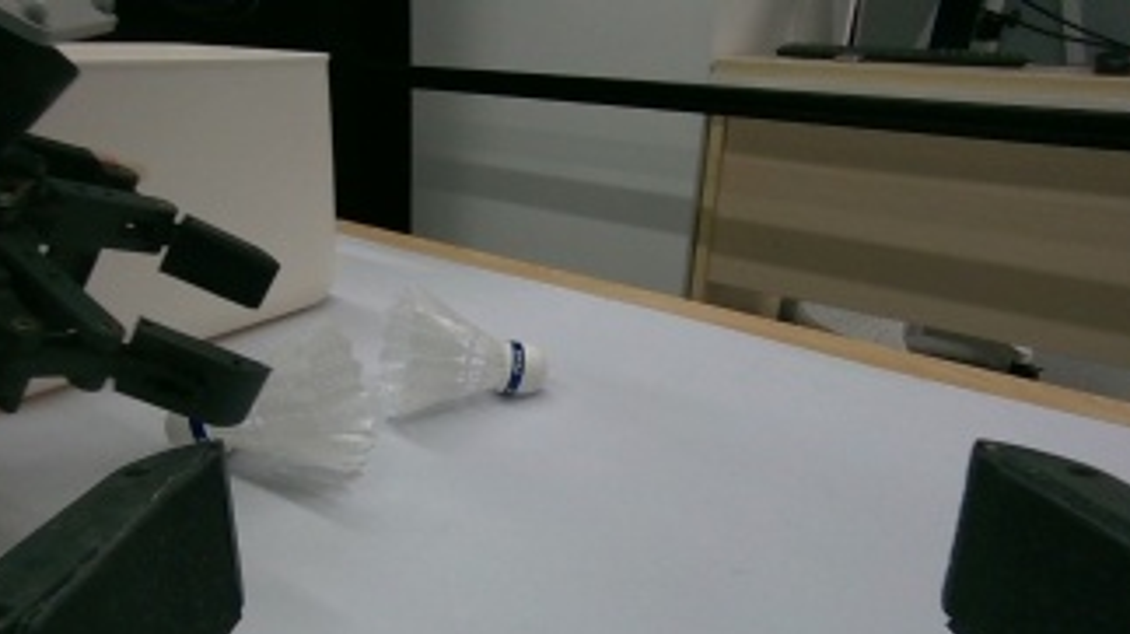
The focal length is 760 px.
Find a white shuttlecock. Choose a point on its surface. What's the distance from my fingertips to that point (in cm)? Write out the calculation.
Where the fingertips would meet: pixel (583, 464), depth ≈ 11.2 cm
White shuttlecock: pixel (446, 362), depth ≈ 35.5 cm
Forward = object depth - fingertip depth = 35.5 - 11.2 = 24.3 cm
Right of the fingertips ≈ -4.5 cm
Down from the fingertips ≈ -3.3 cm
Straight-line distance = sqrt(forward^2 + right^2 + down^2) = sqrt(24.3^2 + (-4.5)^2 + (-3.3)^2) = 24.9 cm
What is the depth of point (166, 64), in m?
0.353
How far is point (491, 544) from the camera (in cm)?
27.0
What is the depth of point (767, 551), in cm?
27.0
